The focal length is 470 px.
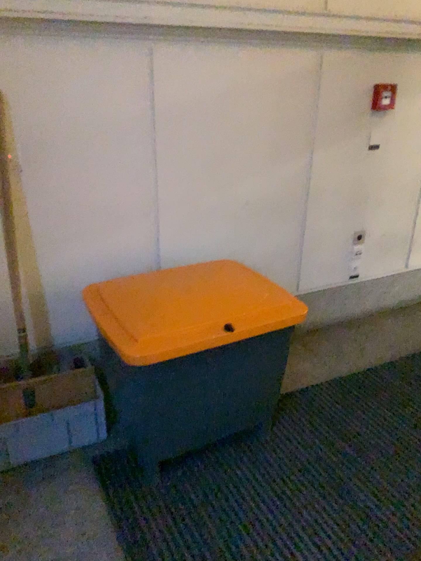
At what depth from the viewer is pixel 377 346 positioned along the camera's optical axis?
9.45 feet

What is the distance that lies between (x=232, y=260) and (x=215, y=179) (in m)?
0.46

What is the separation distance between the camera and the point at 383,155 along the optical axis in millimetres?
2807

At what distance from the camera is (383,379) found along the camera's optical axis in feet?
8.45

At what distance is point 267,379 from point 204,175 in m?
1.04

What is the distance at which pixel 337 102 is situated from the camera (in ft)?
8.25

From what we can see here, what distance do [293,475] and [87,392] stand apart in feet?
3.18

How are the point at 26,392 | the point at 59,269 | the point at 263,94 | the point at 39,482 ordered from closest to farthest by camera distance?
the point at 39,482 < the point at 26,392 < the point at 59,269 < the point at 263,94

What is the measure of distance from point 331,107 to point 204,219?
0.92 m

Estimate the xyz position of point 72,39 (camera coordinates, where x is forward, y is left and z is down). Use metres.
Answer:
(1.83, 0.54, -0.92)

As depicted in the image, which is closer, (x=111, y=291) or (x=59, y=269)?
(x=111, y=291)

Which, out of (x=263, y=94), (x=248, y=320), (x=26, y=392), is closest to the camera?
(x=248, y=320)

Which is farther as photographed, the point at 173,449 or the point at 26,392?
the point at 26,392

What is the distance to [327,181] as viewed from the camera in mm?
2680

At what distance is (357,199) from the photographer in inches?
112

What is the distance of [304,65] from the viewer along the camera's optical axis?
7.68 ft

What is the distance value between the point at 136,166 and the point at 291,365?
1.41m

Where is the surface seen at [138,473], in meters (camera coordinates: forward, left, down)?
(1.92, 0.30, 0.82)

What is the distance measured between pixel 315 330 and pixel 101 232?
1.60m

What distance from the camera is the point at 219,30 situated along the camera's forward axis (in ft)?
6.72

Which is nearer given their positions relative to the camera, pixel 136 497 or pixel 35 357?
pixel 136 497

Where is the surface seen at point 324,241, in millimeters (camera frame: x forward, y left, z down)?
(2846, -702, -204)

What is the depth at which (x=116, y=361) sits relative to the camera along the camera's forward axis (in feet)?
5.70
